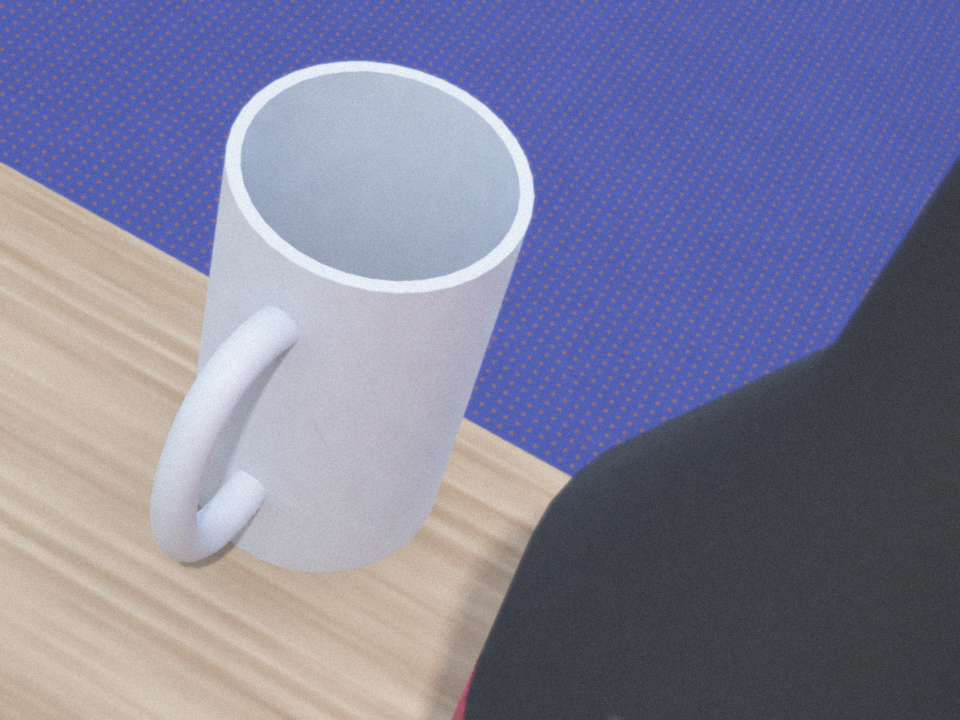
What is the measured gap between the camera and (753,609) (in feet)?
0.656

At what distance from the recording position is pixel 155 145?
1649mm

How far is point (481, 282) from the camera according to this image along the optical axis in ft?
1.212

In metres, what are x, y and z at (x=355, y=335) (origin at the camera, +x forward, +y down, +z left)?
(0.370, -0.005, 0.026)

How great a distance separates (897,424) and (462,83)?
1.627 m

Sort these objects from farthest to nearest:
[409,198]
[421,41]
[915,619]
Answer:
[421,41], [409,198], [915,619]

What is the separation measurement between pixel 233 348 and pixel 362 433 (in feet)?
0.156

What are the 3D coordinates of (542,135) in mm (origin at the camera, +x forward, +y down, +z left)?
(1761, -222, -62)

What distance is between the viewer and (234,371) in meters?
0.360

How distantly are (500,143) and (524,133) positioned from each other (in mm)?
1377

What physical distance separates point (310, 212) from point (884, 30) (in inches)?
64.89

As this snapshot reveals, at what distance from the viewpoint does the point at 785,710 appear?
20.1 centimetres

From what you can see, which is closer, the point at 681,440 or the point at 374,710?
the point at 681,440

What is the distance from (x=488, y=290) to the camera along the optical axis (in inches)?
14.78

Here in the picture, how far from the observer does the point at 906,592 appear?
7.53 inches

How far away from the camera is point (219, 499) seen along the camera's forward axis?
41.7 cm

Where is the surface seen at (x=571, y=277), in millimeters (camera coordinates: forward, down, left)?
(1656, -77, -85)

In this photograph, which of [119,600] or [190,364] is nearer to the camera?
[119,600]

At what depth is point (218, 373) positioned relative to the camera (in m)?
0.359

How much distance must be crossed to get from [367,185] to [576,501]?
203 millimetres

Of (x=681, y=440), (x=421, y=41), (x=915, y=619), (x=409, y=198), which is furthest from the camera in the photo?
(x=421, y=41)

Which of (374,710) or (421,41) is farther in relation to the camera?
(421,41)

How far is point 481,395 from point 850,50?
2.186 feet
